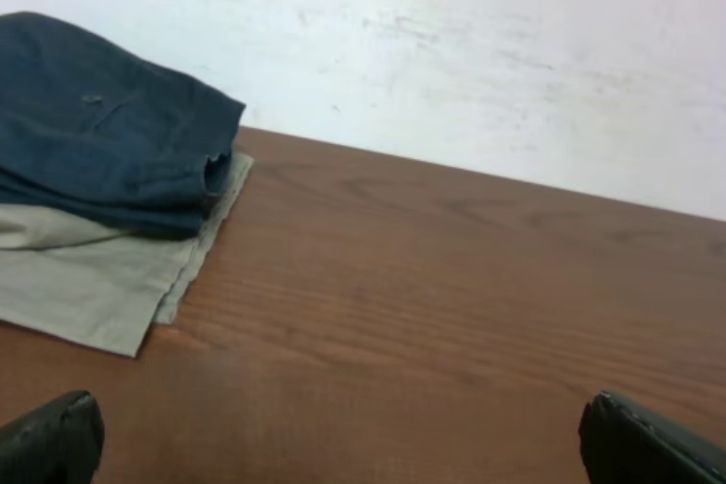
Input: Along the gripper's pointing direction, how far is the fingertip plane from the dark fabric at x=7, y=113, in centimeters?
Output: 25.9 cm
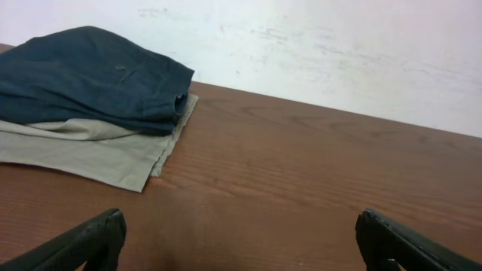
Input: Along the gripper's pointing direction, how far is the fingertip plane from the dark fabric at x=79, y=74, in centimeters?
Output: 25.9 cm
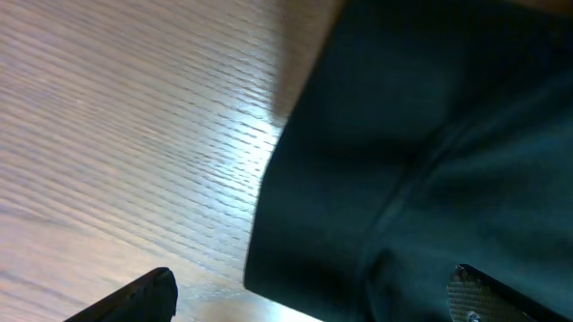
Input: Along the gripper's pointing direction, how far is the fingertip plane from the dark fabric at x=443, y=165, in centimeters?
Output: 6.6 cm
